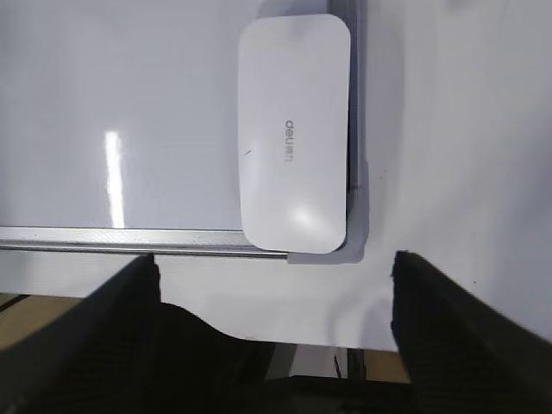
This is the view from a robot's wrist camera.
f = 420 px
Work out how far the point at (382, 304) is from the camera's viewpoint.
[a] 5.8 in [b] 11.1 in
b

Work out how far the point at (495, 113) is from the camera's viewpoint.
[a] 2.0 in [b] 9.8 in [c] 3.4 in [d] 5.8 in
b

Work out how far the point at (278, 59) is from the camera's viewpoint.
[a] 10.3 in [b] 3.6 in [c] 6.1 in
a

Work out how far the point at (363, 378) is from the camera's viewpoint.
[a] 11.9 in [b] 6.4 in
a

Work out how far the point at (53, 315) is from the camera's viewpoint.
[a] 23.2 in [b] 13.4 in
b

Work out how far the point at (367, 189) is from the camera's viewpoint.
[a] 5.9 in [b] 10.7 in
b

